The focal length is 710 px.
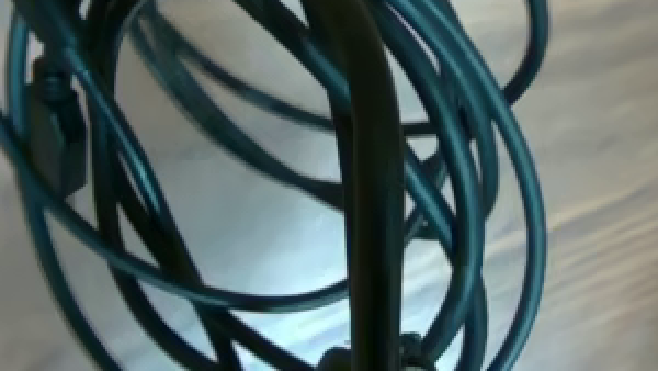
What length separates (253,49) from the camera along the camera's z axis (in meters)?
0.355

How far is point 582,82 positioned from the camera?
15.07 inches

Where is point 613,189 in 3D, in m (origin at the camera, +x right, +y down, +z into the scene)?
(0.166, 0.003, 0.404)

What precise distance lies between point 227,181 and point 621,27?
229mm

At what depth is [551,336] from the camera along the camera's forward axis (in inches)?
16.76

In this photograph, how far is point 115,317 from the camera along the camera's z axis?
0.385 meters

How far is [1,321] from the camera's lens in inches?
14.87

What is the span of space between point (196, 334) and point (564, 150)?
224mm

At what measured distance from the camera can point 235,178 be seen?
1.224 ft

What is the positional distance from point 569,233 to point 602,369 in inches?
3.78

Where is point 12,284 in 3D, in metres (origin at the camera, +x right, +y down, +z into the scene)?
(-0.157, 0.049, 0.373)

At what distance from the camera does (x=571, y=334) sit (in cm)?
42.7

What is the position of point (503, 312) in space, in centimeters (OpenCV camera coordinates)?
(10.3, 7.4, 41.7)

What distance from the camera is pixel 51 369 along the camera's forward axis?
0.389 meters

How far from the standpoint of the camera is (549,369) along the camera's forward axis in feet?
1.417
